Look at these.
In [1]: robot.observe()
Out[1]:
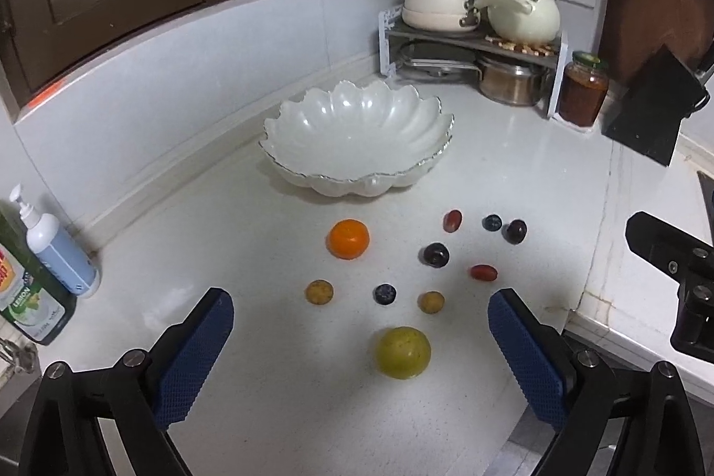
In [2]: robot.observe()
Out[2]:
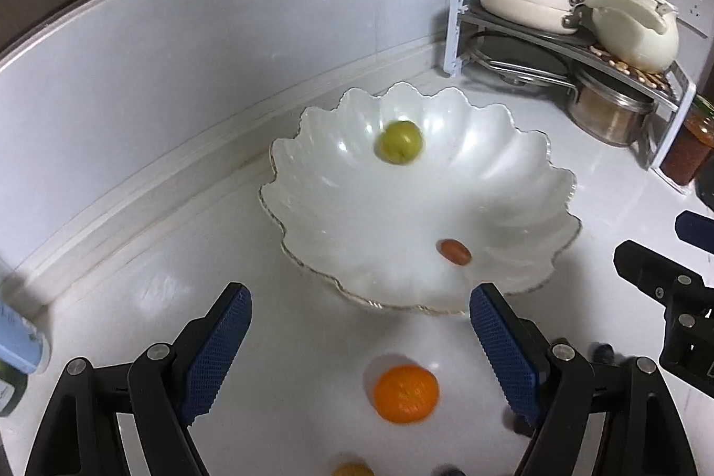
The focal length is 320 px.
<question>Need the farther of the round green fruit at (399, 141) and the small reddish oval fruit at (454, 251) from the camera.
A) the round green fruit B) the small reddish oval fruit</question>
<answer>A</answer>
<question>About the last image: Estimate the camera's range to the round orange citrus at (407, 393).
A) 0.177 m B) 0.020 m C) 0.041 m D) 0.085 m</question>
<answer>A</answer>
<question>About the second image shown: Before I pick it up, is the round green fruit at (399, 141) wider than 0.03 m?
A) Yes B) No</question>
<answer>A</answer>
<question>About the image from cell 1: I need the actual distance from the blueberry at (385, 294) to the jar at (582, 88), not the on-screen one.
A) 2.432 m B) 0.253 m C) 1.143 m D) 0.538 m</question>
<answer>D</answer>
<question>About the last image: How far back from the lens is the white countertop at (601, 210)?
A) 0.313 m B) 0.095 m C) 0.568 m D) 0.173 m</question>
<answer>A</answer>
